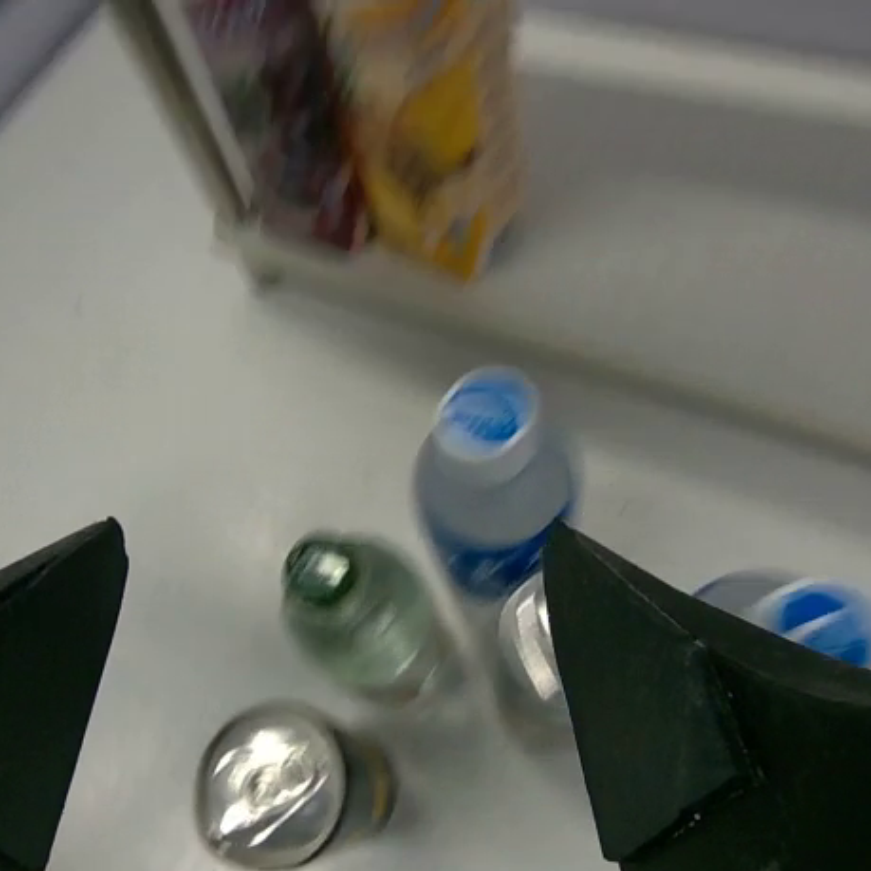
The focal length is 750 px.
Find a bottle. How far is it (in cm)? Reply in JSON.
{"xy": [490, 475], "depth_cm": 24.3}
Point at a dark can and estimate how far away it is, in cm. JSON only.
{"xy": [289, 788], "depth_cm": 26.5}
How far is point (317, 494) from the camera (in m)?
0.48
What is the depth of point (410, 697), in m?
0.36
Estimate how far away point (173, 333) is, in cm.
56.6
